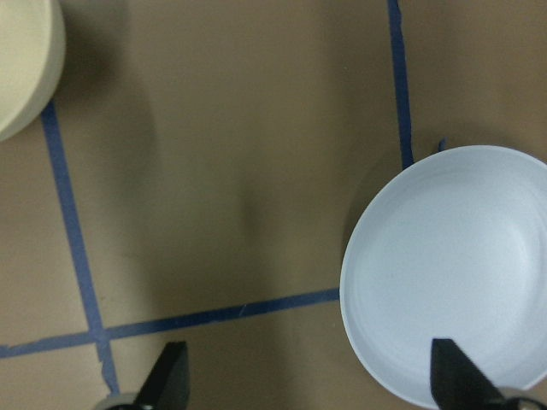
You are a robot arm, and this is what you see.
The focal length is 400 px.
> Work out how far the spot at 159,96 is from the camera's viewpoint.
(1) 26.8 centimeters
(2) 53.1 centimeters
1
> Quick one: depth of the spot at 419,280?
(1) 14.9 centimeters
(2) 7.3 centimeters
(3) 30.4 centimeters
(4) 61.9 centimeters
3
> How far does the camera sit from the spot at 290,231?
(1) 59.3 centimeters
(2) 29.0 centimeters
2
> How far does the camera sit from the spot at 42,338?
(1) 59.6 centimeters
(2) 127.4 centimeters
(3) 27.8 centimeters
3
